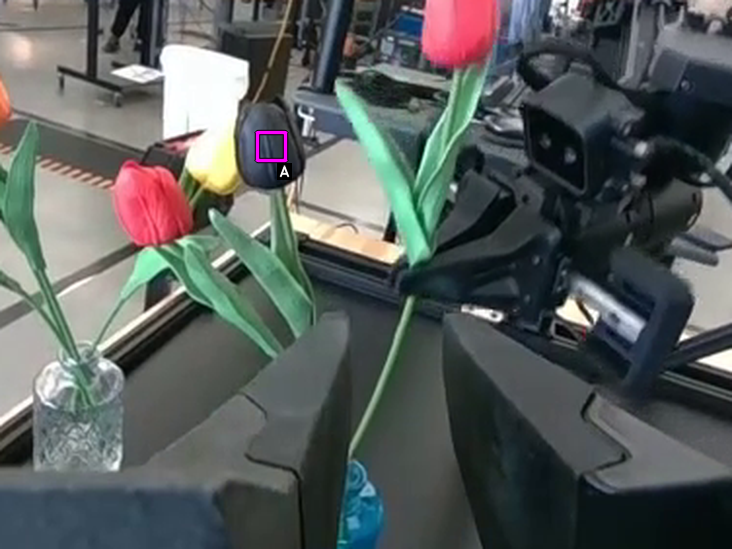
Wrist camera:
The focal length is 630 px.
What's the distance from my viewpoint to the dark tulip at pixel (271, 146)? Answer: 31.1 cm
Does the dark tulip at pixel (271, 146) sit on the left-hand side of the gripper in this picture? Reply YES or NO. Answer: YES
